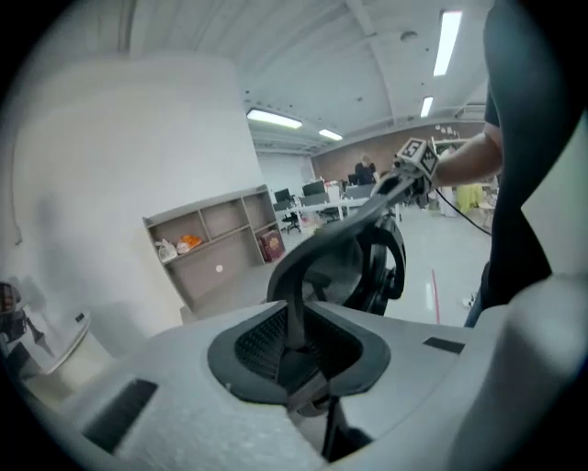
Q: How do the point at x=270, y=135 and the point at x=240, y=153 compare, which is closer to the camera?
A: Comparing the point at x=270, y=135 with the point at x=240, y=153, the nearer to the camera is the point at x=240, y=153.
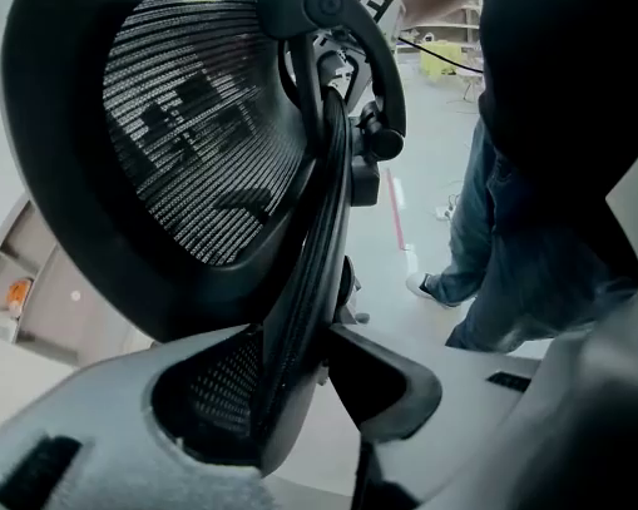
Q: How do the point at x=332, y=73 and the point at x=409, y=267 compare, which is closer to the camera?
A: Comparing the point at x=332, y=73 with the point at x=409, y=267, the nearer to the camera is the point at x=332, y=73.
